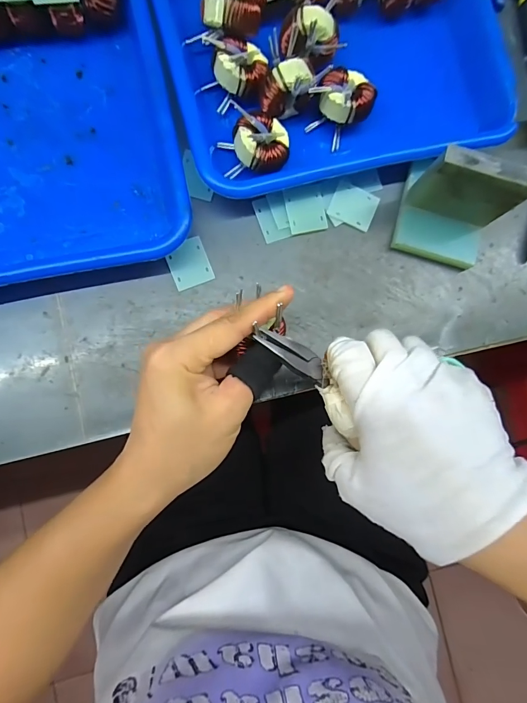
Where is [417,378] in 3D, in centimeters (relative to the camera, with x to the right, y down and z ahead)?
(8.2, 1.4, 19.5)

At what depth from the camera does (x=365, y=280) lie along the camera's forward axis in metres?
0.285

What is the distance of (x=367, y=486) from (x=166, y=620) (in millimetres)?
213

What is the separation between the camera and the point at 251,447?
464 mm

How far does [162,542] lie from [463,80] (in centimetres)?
50.2

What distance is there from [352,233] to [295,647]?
0.975ft

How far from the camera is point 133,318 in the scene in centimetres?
26.9

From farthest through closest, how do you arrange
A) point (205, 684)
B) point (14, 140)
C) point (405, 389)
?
point (14, 140) > point (205, 684) > point (405, 389)

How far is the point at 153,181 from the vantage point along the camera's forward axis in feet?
0.902

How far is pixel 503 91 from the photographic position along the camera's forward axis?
0.928 ft

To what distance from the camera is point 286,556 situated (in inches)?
12.90

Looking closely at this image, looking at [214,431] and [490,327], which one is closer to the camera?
[214,431]

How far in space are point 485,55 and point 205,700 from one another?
1.576 feet

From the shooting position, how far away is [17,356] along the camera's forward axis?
0.261 m

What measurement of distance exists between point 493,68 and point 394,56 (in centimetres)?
7.7

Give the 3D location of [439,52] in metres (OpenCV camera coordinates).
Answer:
(0.144, -0.244, 0.301)

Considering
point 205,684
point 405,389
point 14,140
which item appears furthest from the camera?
point 14,140

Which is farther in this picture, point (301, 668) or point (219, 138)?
point (219, 138)

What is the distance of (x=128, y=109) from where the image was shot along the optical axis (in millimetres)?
278

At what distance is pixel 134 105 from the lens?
279 mm

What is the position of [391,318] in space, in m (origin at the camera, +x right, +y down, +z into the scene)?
(0.098, -0.025, 0.283)

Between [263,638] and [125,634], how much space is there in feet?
0.475
